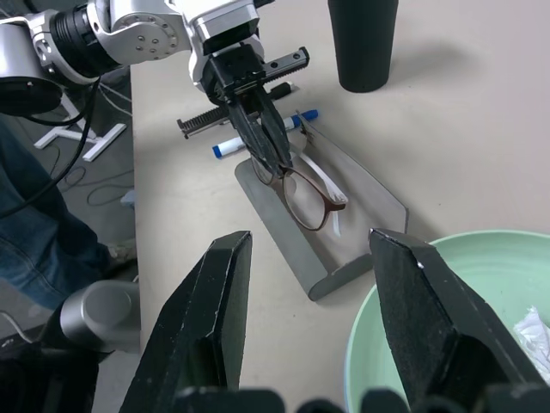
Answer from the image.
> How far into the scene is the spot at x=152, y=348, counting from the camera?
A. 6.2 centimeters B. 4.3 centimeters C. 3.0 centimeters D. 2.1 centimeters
A.
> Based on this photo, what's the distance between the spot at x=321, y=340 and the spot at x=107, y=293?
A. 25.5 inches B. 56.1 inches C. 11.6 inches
C.
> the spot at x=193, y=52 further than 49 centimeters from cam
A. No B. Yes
A.
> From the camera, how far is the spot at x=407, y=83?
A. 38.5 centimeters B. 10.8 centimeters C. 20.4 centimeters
A.
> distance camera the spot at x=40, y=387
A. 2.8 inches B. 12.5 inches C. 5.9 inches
B.
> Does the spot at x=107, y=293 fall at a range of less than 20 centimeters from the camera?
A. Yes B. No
B.
